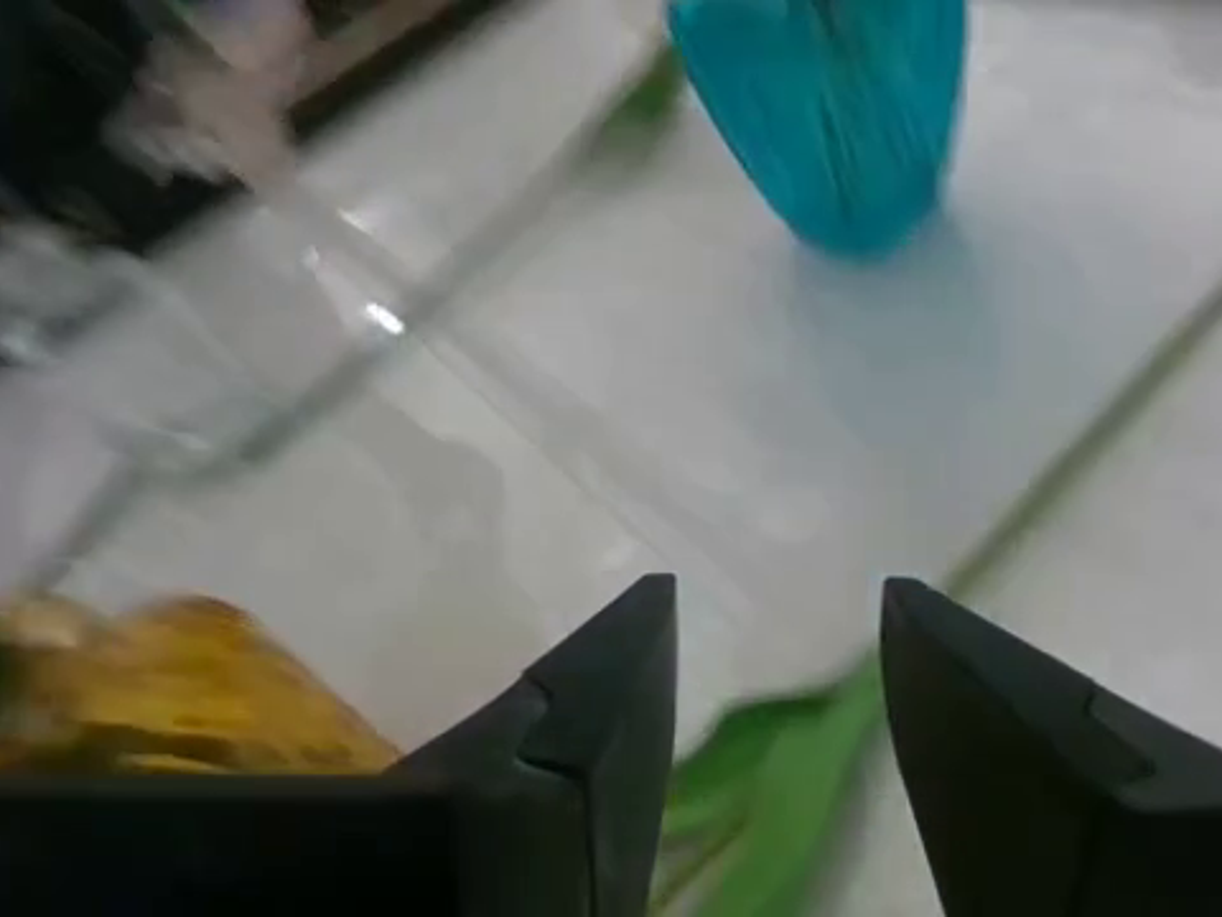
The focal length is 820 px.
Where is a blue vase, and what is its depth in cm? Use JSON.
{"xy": [823, 75], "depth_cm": 23.5}
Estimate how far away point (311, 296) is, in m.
0.41
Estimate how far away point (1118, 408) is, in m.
0.21
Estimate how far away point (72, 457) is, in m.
0.39
